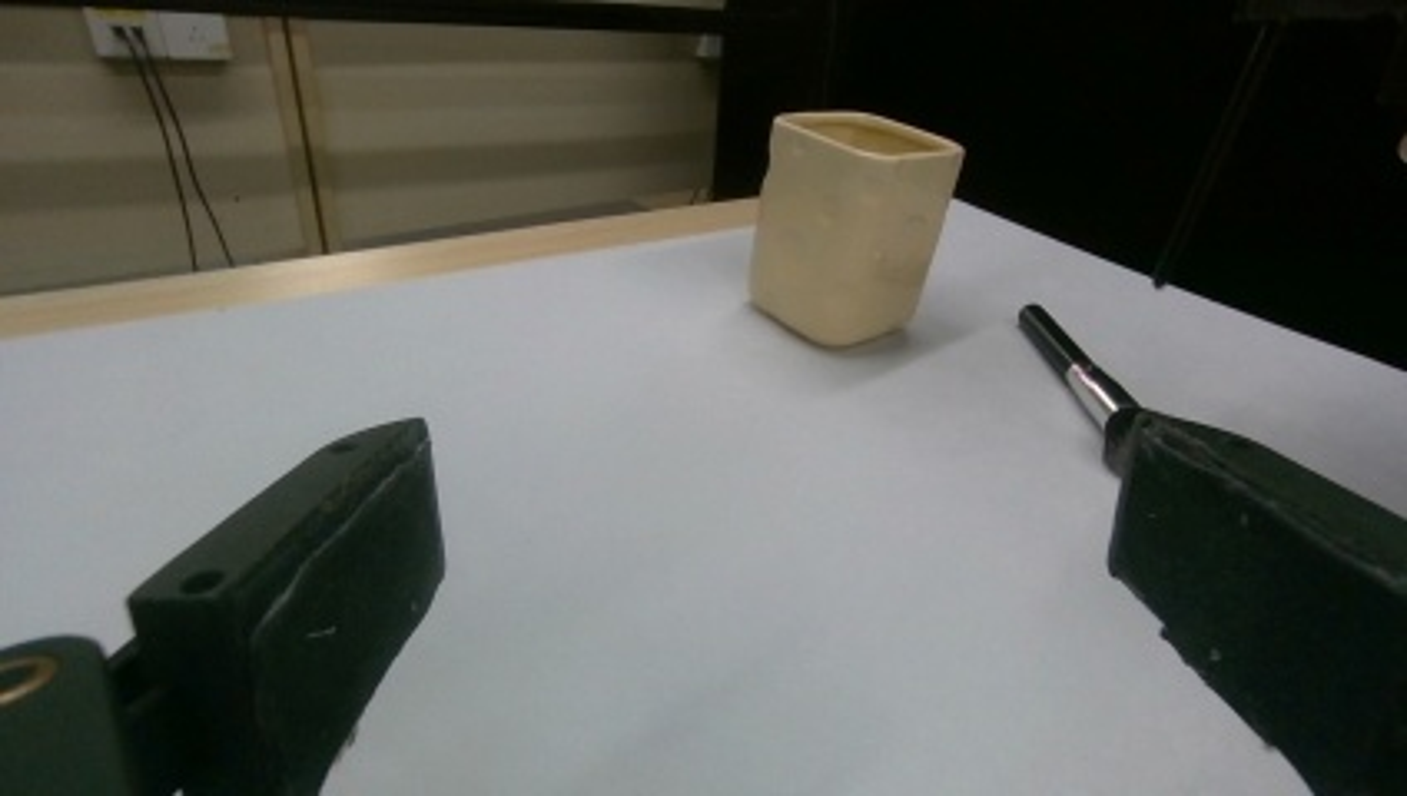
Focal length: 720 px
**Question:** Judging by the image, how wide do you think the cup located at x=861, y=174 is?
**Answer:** 3.7 inches

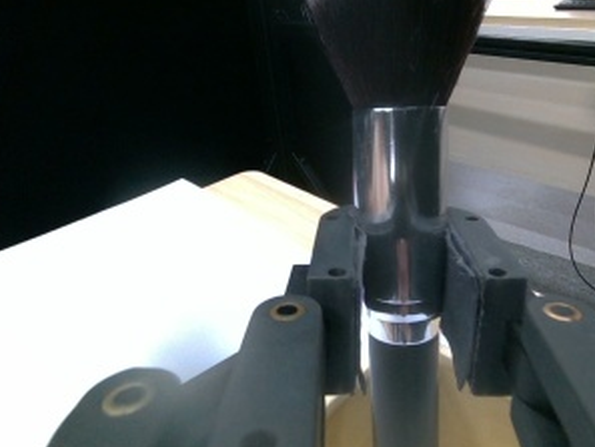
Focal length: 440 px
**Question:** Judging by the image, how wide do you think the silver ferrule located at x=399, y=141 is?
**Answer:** 0.7 inches

